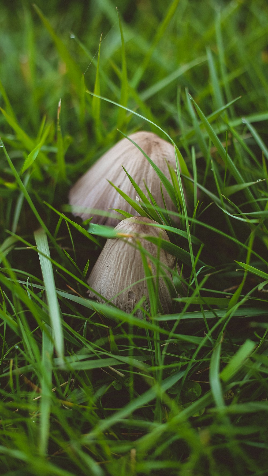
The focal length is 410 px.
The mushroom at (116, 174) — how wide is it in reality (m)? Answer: 0.053m.
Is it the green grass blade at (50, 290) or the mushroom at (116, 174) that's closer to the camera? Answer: The green grass blade.
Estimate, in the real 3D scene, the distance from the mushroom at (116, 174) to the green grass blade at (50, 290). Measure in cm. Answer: 6.4cm.
